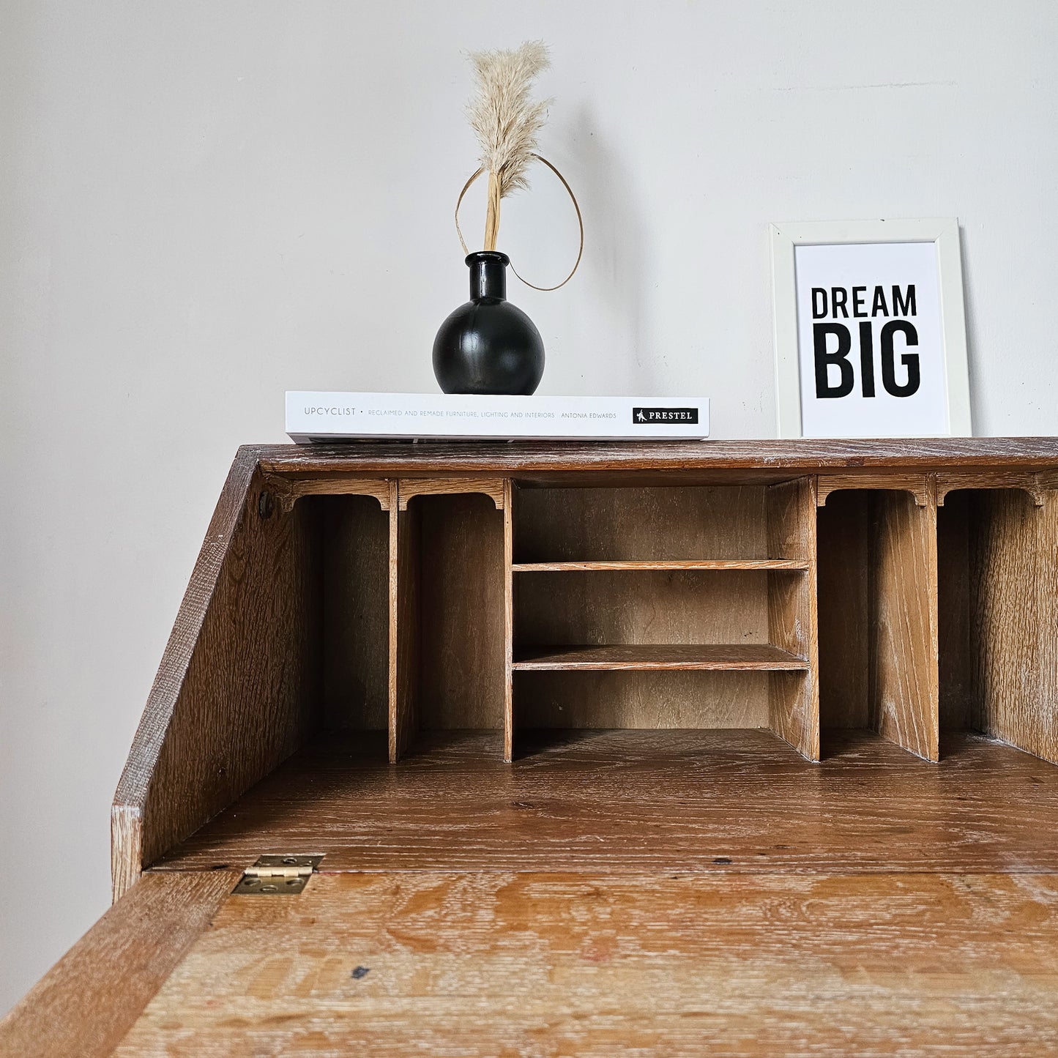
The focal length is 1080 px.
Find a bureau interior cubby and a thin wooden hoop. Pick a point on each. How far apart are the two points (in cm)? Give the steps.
Bureau interior cubby: at (665, 608), depth ≈ 79.3 cm
Thin wooden hoop: at (570, 198), depth ≈ 81.4 cm
Difference across the image ≈ 31.6 cm
Depth difference = 81.4 - 79.3 = 2.1 cm
Total distance = √(difference across the image² + depth difference²) = √(31.6² + 2.1²) = 31.7 cm
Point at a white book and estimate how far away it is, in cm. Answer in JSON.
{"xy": [490, 416], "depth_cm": 63.0}
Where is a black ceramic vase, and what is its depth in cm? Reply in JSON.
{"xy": [487, 337], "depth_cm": 67.4}
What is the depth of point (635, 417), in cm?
63.7
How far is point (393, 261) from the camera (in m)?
0.808
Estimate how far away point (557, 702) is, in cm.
79.2
